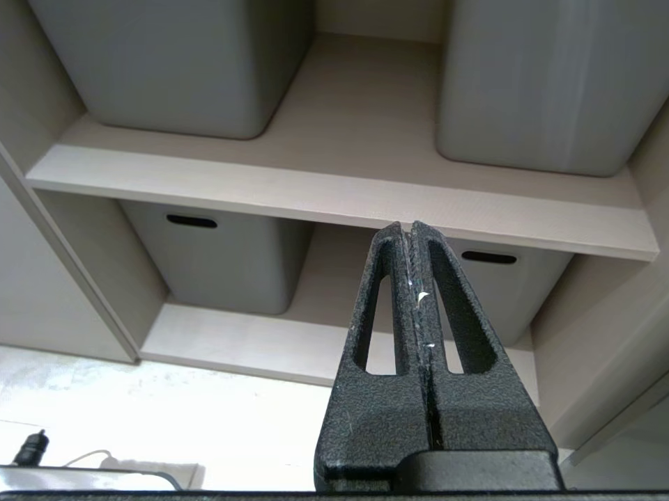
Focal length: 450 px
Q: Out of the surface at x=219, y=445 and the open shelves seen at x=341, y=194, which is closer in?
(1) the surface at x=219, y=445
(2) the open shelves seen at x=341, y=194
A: 2
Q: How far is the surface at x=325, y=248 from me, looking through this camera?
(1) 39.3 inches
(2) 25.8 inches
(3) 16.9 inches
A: 1
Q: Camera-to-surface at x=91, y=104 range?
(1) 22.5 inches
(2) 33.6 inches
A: 1
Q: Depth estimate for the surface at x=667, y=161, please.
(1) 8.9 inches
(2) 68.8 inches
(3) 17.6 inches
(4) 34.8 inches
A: 3
